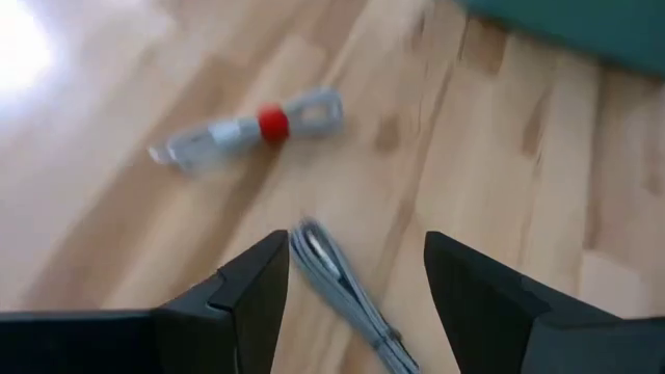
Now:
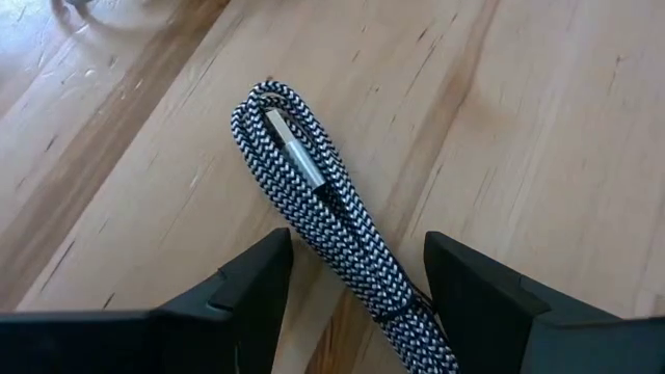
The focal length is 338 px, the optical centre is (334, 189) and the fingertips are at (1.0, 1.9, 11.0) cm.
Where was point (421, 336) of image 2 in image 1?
[397, 354]
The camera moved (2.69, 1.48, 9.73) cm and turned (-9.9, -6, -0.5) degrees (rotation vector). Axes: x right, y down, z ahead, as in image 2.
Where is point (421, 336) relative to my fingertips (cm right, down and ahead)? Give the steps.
Match in image 1: (397, 354)
Lens distortion: small
Corrected for the turn = (397, 354) rotated by (9.9, 6, 0.5) degrees = (428, 290)
Parallax in y = 290 - 336 = -46 px
Pixels from centre = 290 - 189 = 101 px
Depth = (focal length * move down - pixels from centre * move ahead) / parallax = (338 * 1.48 - 101 * 9.73) / (-46) = (500.24 - 982.73) / (-46) = -482.49 / (-46) = 10.5 cm
Right of the camera = (x - centre x) * depth / focal length = (421 - 334) * 10.5 / 338 = 2.7 cm
Down from the camera = (y - centre y) * depth / focal length = (336 - 189) * 10.5 / 338 = 4.6 cm
Offset = (right, down, depth) - fingertips = (2.7, 4.6, 10.5) - (1.0, 1.9, 11.0) = (1.7, 2.7, -0.5) cm
Would the fingertips close on that exact spot? no
